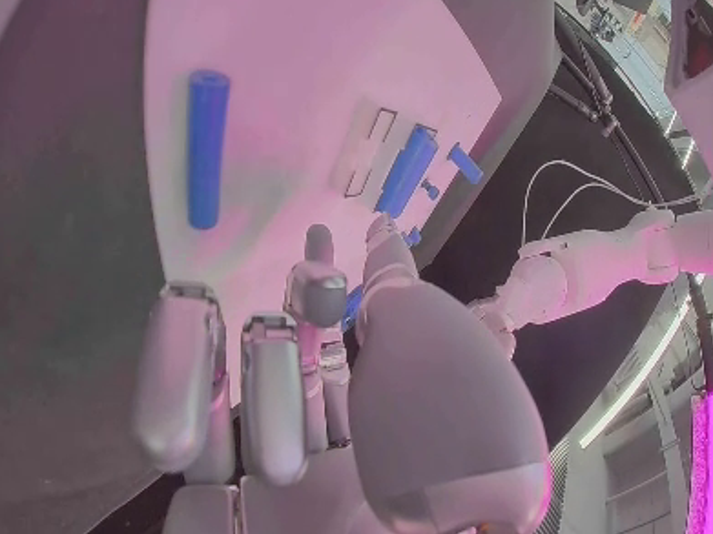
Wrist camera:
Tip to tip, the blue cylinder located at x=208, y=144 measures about 5 cm.
